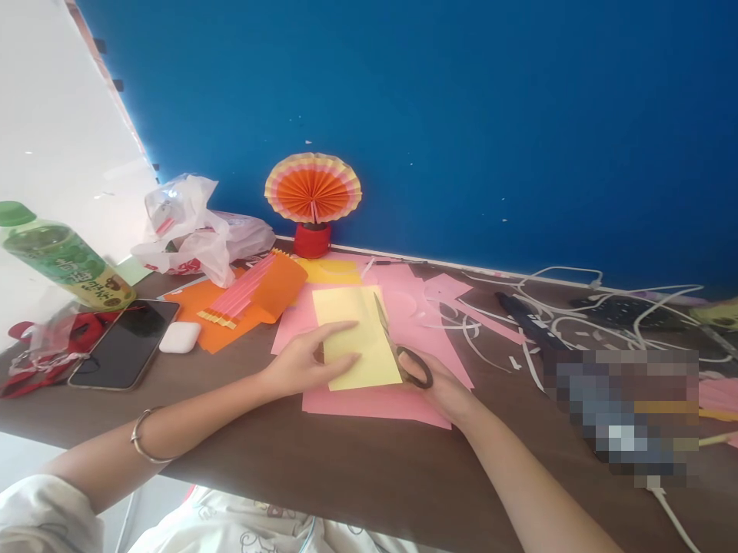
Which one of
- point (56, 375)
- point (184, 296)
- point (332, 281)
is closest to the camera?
point (56, 375)

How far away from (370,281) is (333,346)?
22.4 centimetres

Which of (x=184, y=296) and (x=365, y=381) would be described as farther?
(x=184, y=296)

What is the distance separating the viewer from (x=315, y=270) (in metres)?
0.457

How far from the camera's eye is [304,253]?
0.467m

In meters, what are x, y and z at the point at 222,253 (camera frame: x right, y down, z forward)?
(-0.209, -0.044, 0.316)

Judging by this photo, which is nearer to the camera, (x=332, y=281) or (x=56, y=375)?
(x=56, y=375)

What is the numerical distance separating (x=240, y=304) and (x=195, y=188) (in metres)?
0.220

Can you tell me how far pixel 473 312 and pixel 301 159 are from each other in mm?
425

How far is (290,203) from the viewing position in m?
0.372

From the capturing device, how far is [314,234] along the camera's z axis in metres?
0.445

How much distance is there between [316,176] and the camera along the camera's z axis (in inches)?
13.22

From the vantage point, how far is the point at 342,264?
0.490 metres

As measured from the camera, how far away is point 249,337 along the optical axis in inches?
12.73

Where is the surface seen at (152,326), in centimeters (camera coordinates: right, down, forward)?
(-39.2, 12.3, 36.4)

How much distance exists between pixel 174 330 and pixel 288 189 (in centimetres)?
31.3

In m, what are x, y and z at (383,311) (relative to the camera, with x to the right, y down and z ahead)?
(0.016, 0.057, 0.316)

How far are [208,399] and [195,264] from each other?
28.4 cm

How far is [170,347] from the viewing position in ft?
0.865

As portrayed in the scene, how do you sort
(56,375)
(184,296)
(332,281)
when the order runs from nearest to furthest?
(56,375) → (184,296) → (332,281)

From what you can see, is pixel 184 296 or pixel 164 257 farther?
pixel 184 296

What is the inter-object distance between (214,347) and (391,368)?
0.231m

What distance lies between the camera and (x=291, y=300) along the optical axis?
371 mm
